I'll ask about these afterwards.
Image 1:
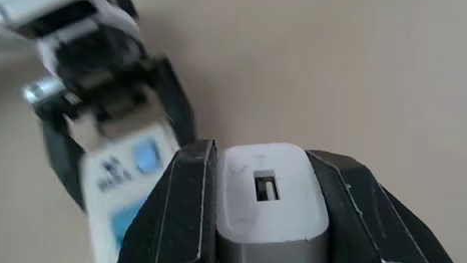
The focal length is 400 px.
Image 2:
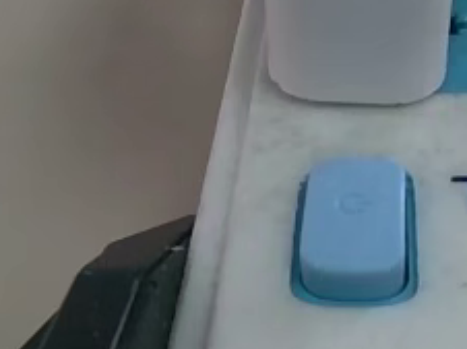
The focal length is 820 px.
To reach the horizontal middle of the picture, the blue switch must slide left.
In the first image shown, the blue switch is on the left.
